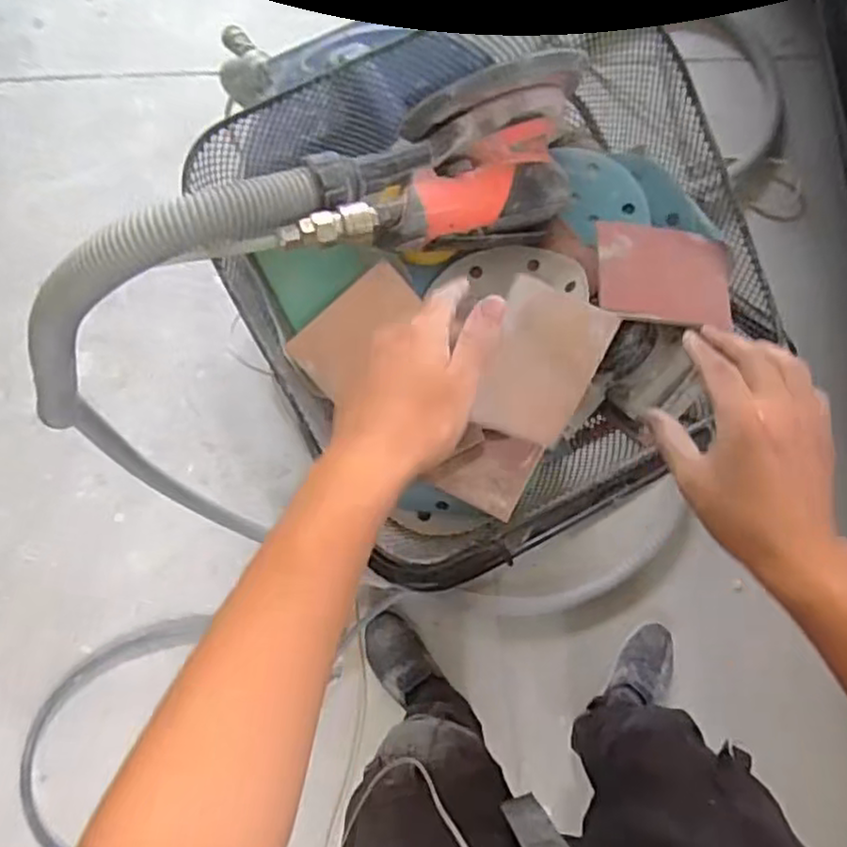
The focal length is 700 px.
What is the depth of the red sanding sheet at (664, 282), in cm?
51.4
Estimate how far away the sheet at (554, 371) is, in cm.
47.7
